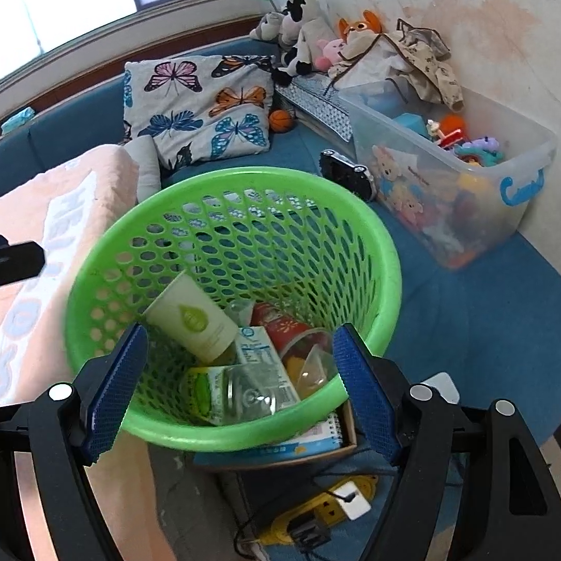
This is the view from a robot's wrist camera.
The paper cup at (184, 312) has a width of five centimetres.
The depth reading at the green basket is thirty-six centimetres.
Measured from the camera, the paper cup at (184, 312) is thirty centimetres away.
